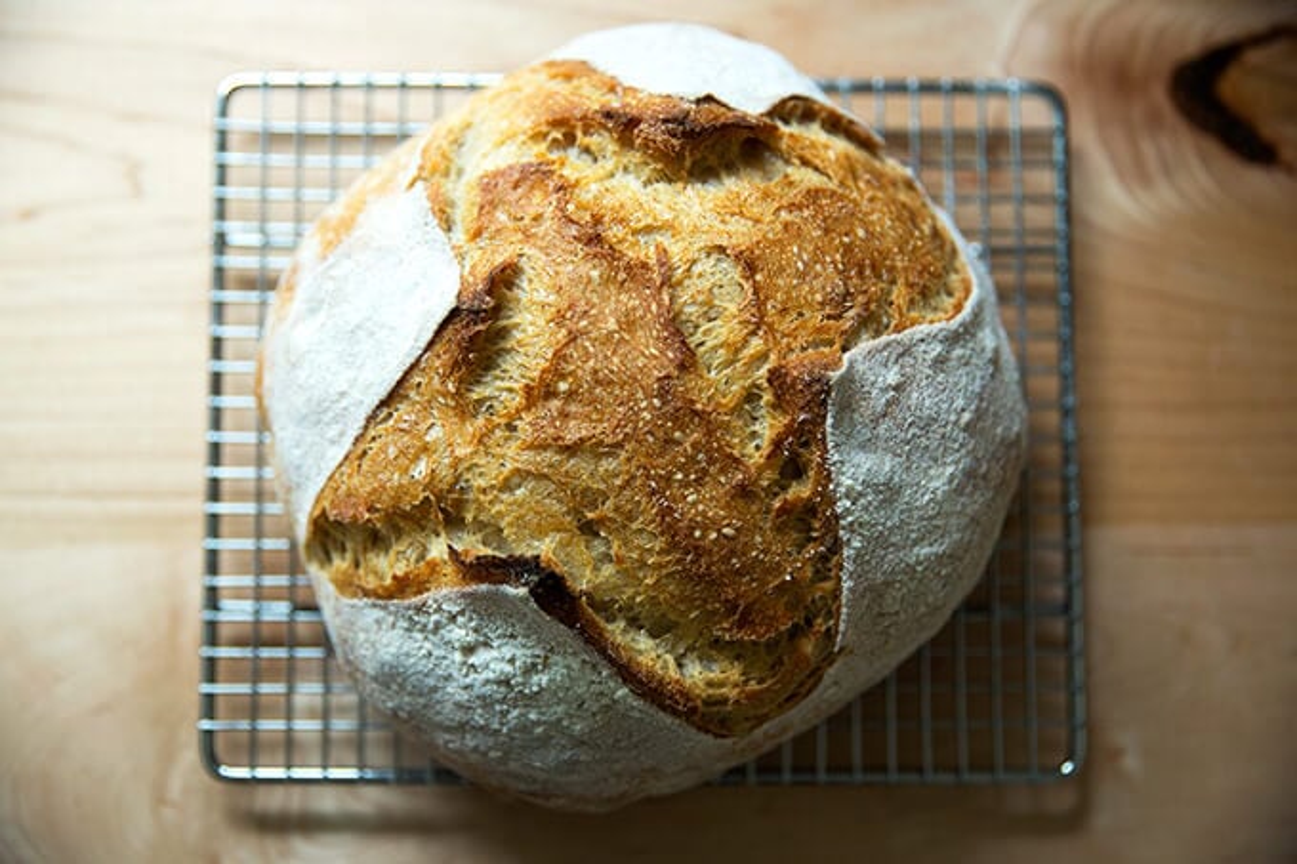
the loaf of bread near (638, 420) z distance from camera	48 cm.
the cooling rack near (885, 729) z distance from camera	59 cm.
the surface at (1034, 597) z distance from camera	60 cm.
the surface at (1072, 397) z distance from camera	60 cm.
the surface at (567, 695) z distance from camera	50 cm.
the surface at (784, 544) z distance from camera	49 cm.
